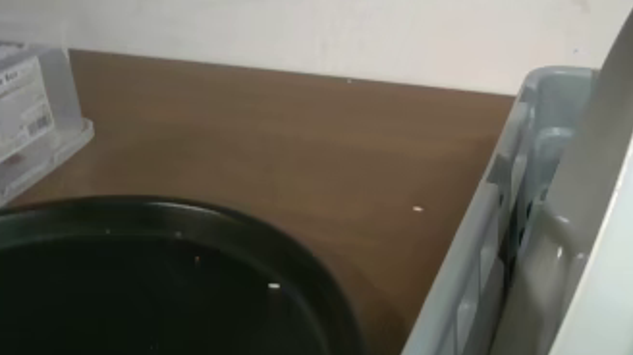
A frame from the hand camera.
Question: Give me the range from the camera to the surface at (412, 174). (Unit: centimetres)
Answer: 50 centimetres.

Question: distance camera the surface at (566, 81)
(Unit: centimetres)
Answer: It's 39 centimetres away.

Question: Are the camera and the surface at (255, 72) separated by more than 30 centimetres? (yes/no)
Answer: yes

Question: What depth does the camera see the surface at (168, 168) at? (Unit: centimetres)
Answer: 54 centimetres or so.

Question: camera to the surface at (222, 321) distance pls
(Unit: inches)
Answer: Approximately 14 inches.

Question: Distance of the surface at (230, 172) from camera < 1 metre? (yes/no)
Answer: yes

